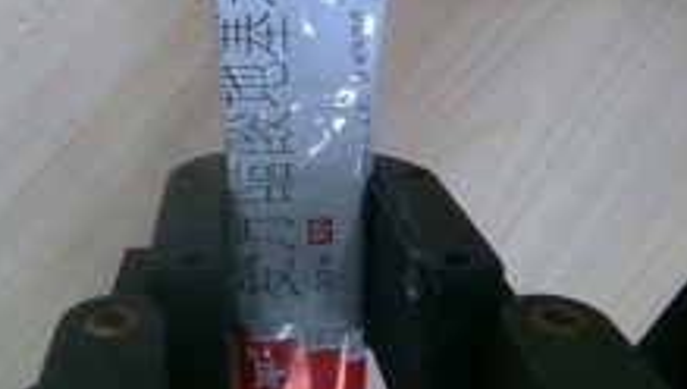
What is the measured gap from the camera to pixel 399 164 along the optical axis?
0.105m

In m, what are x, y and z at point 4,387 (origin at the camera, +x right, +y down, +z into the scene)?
(-0.075, 0.043, 0.143)

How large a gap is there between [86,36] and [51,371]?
0.096 metres

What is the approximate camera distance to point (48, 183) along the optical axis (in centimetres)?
13.9

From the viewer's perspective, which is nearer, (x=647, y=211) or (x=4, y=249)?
(x=4, y=249)

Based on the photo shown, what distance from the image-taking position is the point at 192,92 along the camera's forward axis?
14.7 cm

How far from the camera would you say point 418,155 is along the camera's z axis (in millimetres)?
169

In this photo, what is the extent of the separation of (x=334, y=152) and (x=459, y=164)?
85mm

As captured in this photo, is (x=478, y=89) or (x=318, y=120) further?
(x=478, y=89)

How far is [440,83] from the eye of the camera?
0.168 m

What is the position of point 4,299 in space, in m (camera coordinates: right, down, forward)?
(-0.074, 0.023, 0.139)

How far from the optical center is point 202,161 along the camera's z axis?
10.5 cm

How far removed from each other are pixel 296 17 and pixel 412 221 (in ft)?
0.099

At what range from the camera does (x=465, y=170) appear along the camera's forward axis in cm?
17.4

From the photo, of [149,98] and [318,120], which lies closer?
[318,120]

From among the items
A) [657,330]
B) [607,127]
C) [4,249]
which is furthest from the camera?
[657,330]

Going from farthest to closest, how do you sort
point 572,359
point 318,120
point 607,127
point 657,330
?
point 657,330 → point 607,127 → point 318,120 → point 572,359

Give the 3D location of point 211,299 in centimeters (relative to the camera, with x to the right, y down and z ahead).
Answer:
(-1.5, 1.2, 7.4)

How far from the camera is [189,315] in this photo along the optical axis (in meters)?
0.074

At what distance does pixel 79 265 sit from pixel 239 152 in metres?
0.073

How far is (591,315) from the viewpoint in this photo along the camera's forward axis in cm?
7.8

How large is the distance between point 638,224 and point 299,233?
0.426 feet

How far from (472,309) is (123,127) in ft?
0.305
